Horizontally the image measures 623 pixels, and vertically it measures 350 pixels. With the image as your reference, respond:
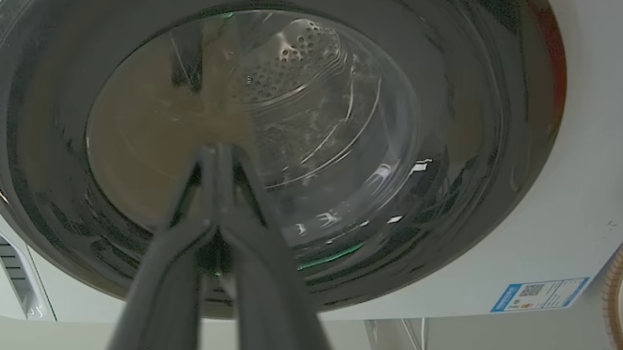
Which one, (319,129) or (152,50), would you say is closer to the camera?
(152,50)

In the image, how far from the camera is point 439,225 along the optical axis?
49.3 centimetres

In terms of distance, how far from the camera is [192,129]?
0.44 metres

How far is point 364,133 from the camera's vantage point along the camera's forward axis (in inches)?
18.51

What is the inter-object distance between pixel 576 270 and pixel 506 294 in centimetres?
8.7

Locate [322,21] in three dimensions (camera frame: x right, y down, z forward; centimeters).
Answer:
(0.8, -11.3, 34.1)

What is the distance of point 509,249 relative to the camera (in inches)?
23.96

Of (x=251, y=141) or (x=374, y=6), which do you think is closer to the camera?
(x=374, y=6)

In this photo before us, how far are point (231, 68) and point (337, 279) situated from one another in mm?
270

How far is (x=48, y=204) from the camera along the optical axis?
398 mm

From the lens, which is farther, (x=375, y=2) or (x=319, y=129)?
(x=319, y=129)

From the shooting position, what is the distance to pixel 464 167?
451mm

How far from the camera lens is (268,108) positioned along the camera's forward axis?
1.479 ft

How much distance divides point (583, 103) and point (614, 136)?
2.66 inches

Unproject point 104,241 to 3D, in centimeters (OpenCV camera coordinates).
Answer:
(-21.2, 7.0, 45.9)

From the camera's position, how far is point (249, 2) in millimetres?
314

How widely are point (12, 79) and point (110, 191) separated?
0.16 metres

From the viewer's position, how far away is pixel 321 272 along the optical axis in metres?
0.55

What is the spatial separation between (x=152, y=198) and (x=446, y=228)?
0.964ft

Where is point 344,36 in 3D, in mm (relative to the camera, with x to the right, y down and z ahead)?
(27, -114, 385)

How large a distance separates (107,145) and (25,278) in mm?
239
